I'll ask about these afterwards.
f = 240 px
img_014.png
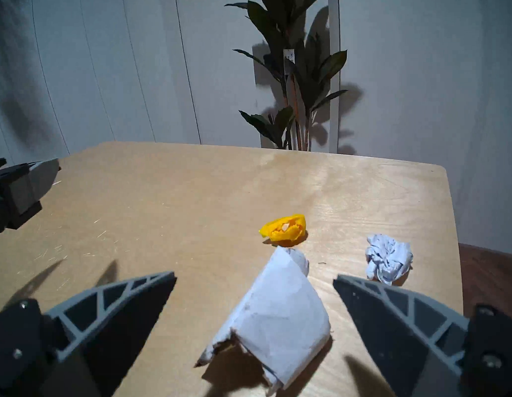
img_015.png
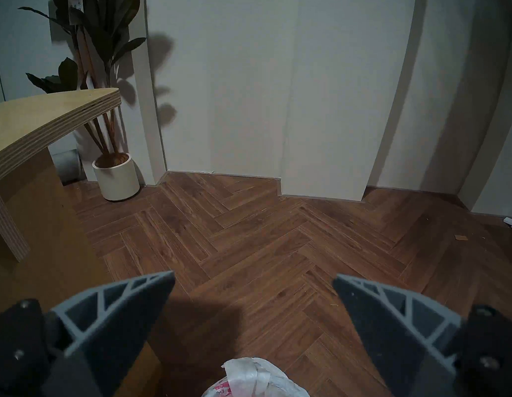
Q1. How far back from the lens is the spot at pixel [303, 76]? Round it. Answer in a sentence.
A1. From where the picture was taken, the spot at pixel [303, 76] is about 1.1 metres away.

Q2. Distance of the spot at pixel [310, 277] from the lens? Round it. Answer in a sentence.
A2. Looking through the camera, the spot at pixel [310, 277] is about 1.0 metres away.

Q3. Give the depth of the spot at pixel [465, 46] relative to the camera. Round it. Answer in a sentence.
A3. The spot at pixel [465, 46] has a depth from the camera of 1.1 metres.

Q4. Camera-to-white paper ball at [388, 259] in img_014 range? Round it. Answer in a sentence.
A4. Seen from the camera, the white paper ball at [388, 259] in img_014 lies at a depth of 0.2 metres.

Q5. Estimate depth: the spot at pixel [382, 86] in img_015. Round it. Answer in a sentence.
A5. The spot at pixel [382, 86] in img_015 appears at a camera distance of 1.1 metres.

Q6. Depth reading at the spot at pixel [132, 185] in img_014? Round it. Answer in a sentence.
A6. Seen from the camera, the spot at pixel [132, 185] in img_014 lies at a depth of 0.5 metres.

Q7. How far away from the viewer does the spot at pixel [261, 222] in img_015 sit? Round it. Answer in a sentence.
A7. The depth at the spot at pixel [261, 222] in img_015 is 1.2 metres.

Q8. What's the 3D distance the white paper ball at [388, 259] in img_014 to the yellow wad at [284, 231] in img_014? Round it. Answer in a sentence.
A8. Between the white paper ball at [388, 259] in img_014 and the yellow wad at [284, 231] in img_014, the distance is 0.1 metres.

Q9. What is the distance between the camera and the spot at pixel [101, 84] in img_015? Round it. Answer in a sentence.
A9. The distance from the camera to the spot at pixel [101, 84] in img_015 is 1.1 metres.

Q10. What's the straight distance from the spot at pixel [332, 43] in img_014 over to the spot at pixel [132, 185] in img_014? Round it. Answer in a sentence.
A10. The spot at pixel [332, 43] in img_014 and the spot at pixel [132, 185] in img_014 sit about 1.3 metres from each other.

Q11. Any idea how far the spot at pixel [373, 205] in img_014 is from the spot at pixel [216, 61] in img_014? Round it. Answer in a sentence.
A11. The vector from the spot at pixel [373, 205] in img_014 to the spot at pixel [216, 61] in img_014 has a length of 1.9 metres.

